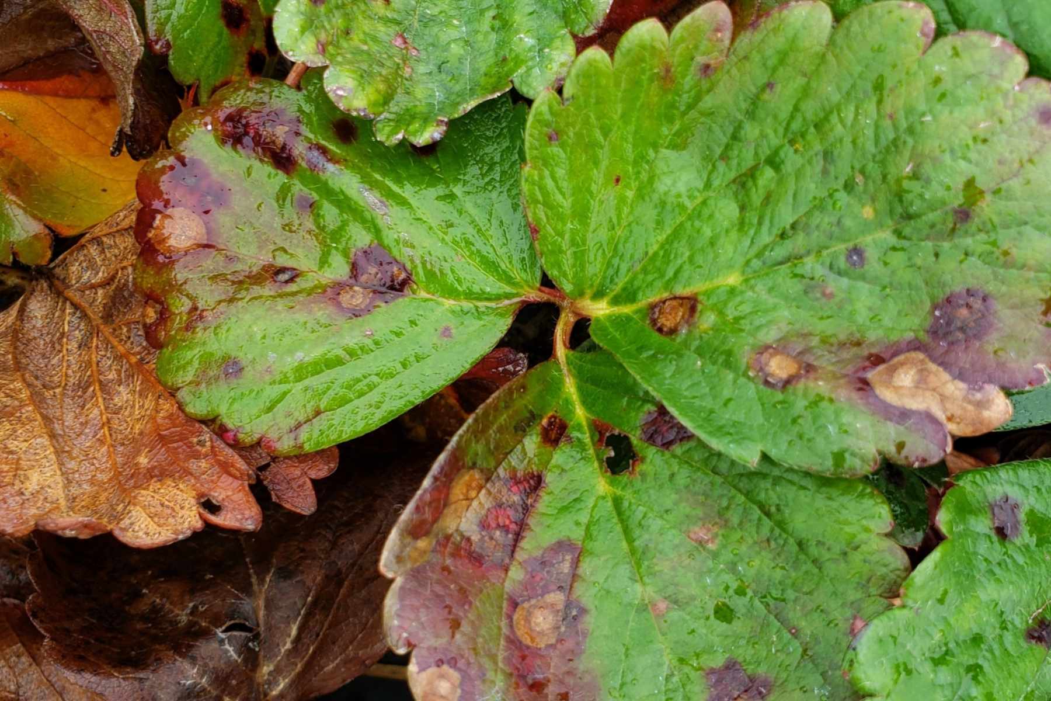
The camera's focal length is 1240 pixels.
The width across the small green leaflet at (326, 261) works out to 1.8in.
The direct distance between the small green leaflet at (326, 261) and the brown leaf spot at (940, 394) works out to 3.1in.
Judging from the image, the brown leaf spot at (940, 394) is about 0.7in long.
From the lens, the brown leaf spot at (940, 394) is about 5.8in away.
The camera is separated from the small green leaflet at (326, 261) by 6.4in.
